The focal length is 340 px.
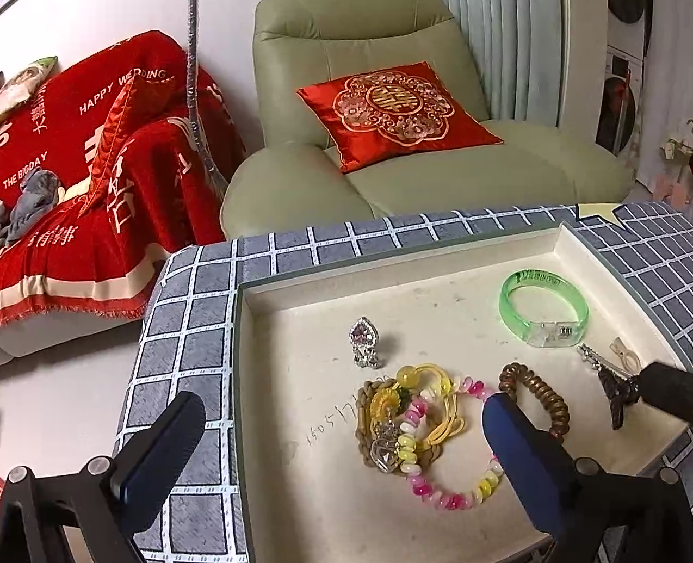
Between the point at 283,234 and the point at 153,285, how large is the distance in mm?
535

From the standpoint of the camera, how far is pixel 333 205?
21.12 inches

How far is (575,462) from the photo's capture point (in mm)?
62

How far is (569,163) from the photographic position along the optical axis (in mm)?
642

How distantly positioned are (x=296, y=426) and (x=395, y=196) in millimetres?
492

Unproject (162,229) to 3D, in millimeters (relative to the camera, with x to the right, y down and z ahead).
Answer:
(-407, -119, 659)

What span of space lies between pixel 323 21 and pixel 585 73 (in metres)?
0.933

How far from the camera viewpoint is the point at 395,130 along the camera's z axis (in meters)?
0.719

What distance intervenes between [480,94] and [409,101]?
482mm

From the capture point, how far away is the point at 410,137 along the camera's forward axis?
718 mm

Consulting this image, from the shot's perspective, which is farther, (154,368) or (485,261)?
(485,261)

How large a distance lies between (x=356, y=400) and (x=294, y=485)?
64mm

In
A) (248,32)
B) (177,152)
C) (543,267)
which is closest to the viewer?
(543,267)

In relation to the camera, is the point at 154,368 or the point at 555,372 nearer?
the point at 555,372

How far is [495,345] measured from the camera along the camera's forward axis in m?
0.211

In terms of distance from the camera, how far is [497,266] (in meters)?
0.272

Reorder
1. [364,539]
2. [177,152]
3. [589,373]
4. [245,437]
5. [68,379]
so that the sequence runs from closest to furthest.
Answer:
1. [364,539]
2. [245,437]
3. [589,373]
4. [177,152]
5. [68,379]

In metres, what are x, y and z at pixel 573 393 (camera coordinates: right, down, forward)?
(0.150, 0.071, 0.175)

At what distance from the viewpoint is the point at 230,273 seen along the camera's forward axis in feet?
0.988

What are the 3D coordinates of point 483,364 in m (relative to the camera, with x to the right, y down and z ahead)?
(0.090, 0.053, 0.202)

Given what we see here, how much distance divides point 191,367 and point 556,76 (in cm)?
127.6

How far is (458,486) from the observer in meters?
0.146

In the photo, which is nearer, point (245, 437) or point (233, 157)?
point (245, 437)
